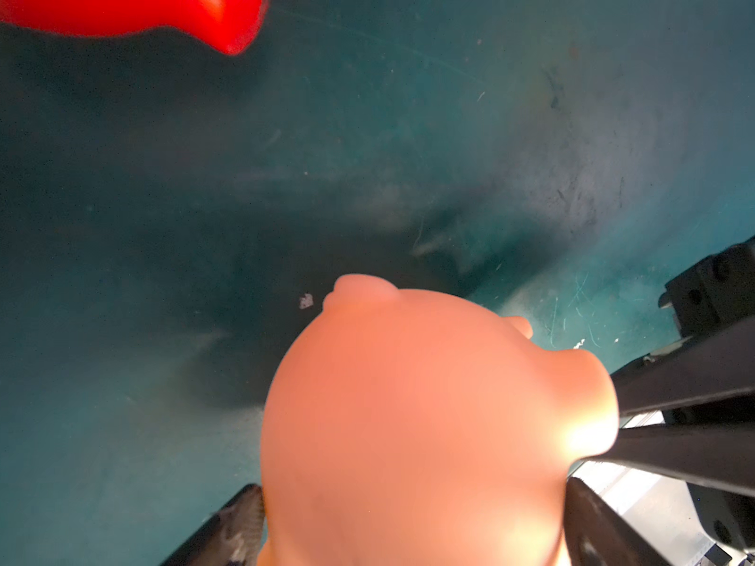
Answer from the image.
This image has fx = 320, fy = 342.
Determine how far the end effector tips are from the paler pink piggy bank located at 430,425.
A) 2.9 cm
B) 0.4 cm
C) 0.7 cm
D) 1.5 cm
A
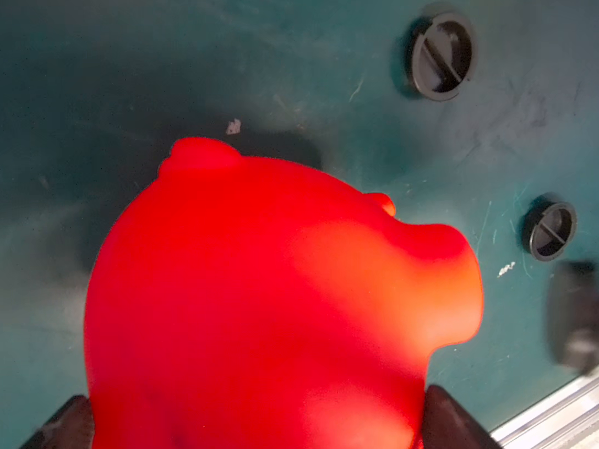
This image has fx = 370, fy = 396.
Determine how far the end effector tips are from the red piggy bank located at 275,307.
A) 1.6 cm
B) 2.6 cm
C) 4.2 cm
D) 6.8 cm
B
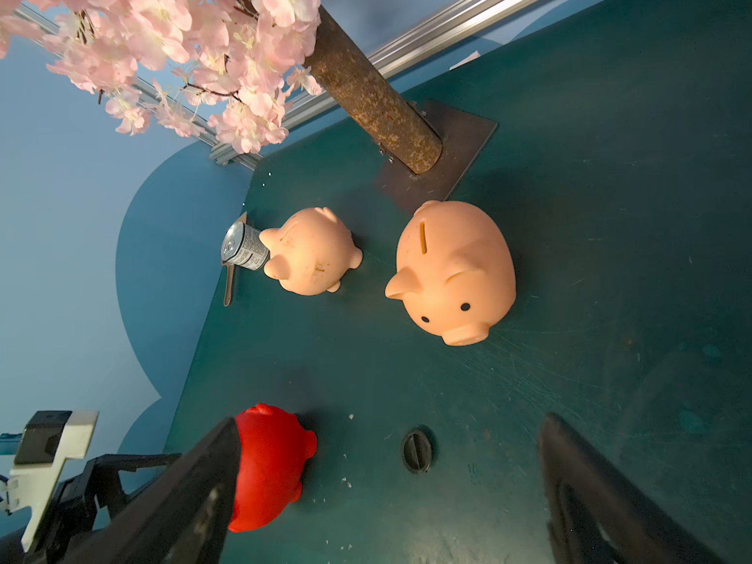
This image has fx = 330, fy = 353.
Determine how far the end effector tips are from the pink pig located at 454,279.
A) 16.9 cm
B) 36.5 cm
A
